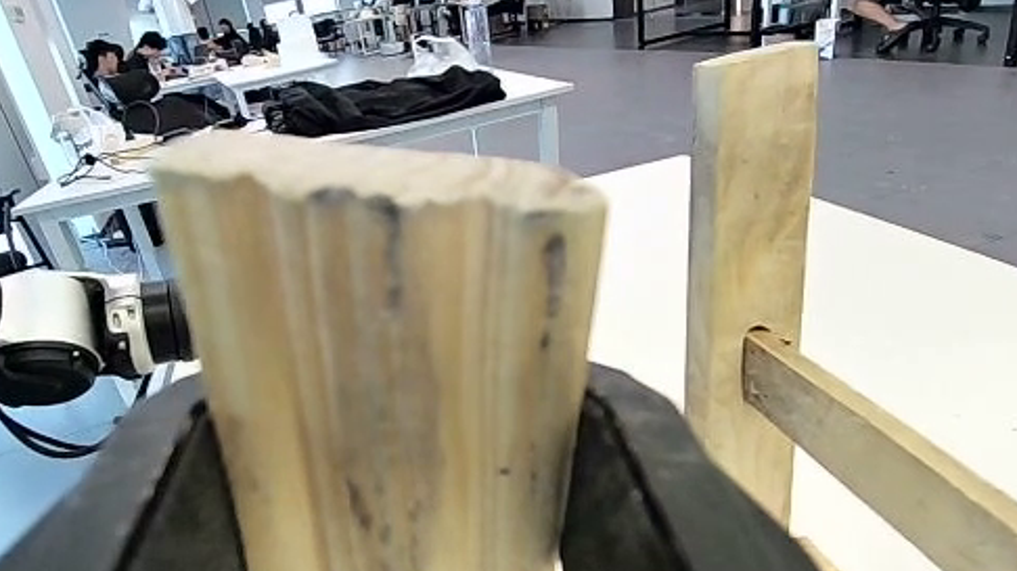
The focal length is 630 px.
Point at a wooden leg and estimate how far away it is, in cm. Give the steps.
Location: (752, 178)
Edges: (689, 278), (802, 282)
Span in pixels = sqrt((802 - 689)^2 + (282 - 278)^2) = 113 px
True span ≈ 3.6 cm
Depth = focal length * true span / span in pixels = 630 * 3.6 / 113 = 20.1 cm
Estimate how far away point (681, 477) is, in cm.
6.4
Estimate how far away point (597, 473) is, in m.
0.072
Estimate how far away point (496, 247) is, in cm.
6.5
